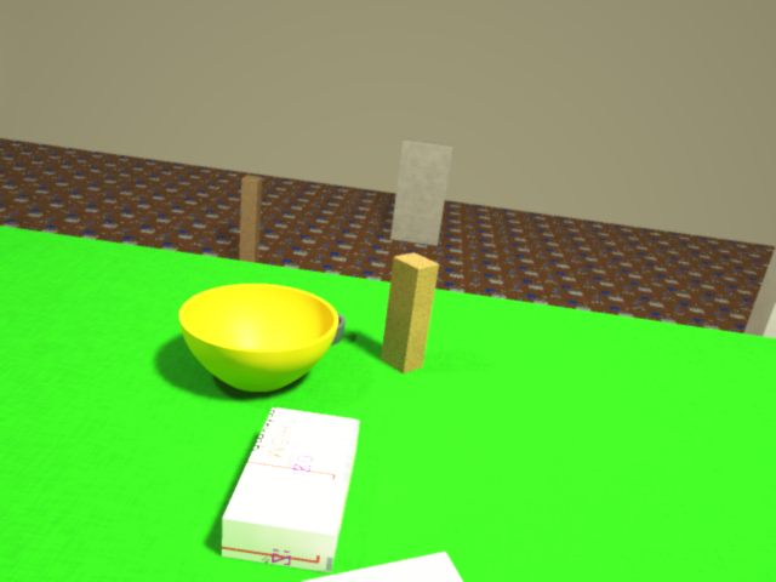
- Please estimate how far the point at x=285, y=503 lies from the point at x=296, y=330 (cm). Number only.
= 21.3
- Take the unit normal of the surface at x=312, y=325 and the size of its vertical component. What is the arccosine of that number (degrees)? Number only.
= 63
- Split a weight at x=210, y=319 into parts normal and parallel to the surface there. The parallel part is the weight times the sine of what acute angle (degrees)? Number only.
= 63
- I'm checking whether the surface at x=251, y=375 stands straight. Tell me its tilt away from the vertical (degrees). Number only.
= 29
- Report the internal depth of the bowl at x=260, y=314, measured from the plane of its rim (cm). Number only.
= 4.8
